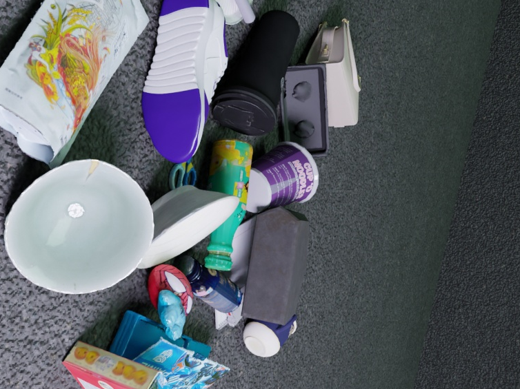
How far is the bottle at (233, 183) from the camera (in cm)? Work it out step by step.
Edges: (233, 140), (218, 271)
Physical span ≈ 21.5 cm
Span in pixels = √((233 - 218)² + (271 - 140)²) = 132 px
Focal length ≈ 630 px
Distance from the camera = focal length · physical span / span in pixels = 630 · 21.5 / 132 = 102.6 cm
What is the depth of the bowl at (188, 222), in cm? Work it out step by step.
Edges: (137, 267), (236, 197)
Physical span ≈ 17.5 cm
Span in pixels = √((236 - 137)² + (267 - 197)²) = 121 px
Distance from the camera = focal length · physical span / span in pixels = 630 · 17.5 / 121 = 91.1 cm
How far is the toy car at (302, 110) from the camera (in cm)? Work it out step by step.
Edges: (309, 64), (313, 155)
Physical span ≈ 18.0 cm
Span in pixels = √((313 - 309)² + (155 - 64)²) = 91 px
Distance from the camera = focal length · physical span / span in pixels = 630 · 18.0 / 91 = 124.6 cm
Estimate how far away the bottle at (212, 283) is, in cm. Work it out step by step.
Edges: (173, 261), (240, 304)
Physical span ≈ 13.3 cm
Span in pixels = √((240 - 173)² + (304 - 261)²) = 80 px
Distance from the camera = focal length · physical span / span in pixels = 630 · 13.3 / 80 = 104.7 cm
